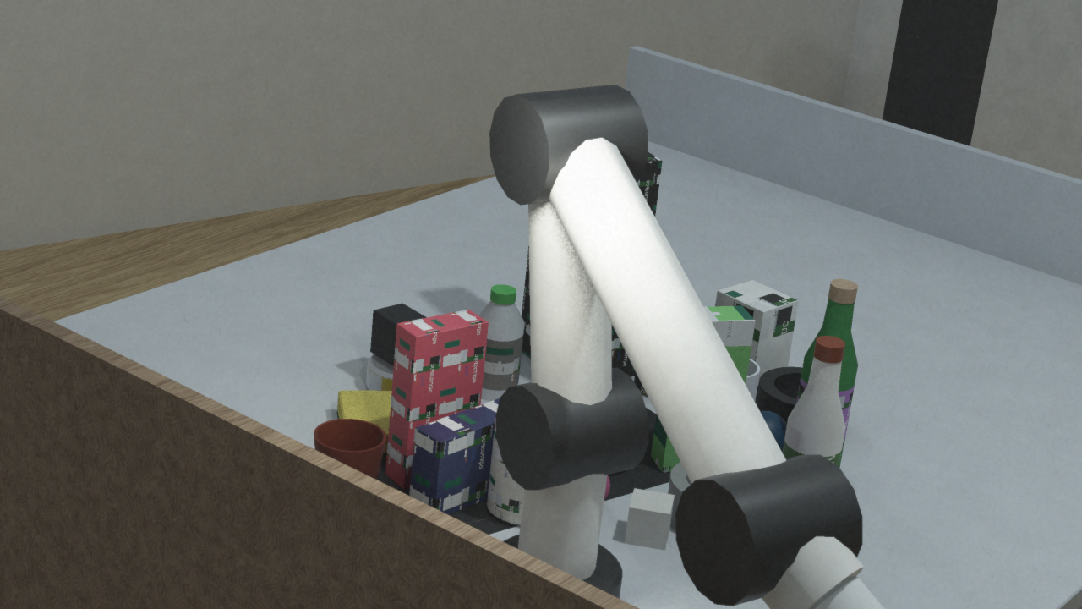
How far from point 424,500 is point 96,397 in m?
0.376

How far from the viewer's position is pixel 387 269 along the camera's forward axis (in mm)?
2673

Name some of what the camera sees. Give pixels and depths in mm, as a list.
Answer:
- bottle [502,342]: 2303 mm

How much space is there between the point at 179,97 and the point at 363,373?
255.0 centimetres

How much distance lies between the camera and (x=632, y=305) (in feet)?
5.463

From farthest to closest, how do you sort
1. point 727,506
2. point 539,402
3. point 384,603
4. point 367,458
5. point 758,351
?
point 758,351 → point 367,458 → point 539,402 → point 384,603 → point 727,506

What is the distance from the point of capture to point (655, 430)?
222.7 centimetres

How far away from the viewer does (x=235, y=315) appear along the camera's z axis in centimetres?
248.8

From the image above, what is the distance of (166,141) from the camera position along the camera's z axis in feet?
15.706

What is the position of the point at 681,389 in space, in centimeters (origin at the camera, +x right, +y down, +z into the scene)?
(11.5, 6.9, 160.8)

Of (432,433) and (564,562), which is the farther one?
(432,433)

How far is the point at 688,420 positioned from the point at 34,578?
2.568 feet

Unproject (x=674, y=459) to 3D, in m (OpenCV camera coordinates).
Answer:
(0.149, 0.173, 2.207)

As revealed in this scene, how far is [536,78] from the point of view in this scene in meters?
5.416

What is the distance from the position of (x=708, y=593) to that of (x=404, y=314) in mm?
850

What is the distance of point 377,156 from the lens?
17.025 feet

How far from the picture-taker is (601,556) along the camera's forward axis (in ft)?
6.432

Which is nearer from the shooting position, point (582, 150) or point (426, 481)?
point (582, 150)
